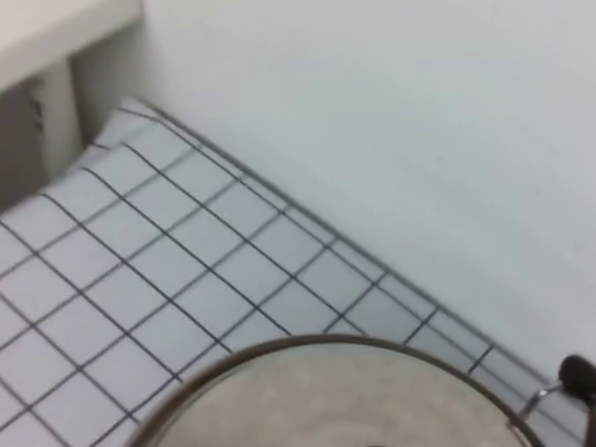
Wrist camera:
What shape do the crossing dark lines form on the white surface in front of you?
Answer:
Squares
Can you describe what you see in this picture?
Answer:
A round pot or pan lid with a metal rim sits on a white surface with a dark grid pattern, next to a plain white wall, with a black handle-like part at the right edge.
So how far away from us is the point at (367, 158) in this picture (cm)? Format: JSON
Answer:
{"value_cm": 61.3}
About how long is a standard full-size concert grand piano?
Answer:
About 2.7 metres
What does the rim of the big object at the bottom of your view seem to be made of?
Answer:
Metal
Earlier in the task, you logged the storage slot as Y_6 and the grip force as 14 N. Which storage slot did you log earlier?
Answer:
Y_6
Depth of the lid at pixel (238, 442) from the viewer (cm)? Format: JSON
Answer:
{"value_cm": 36.3}
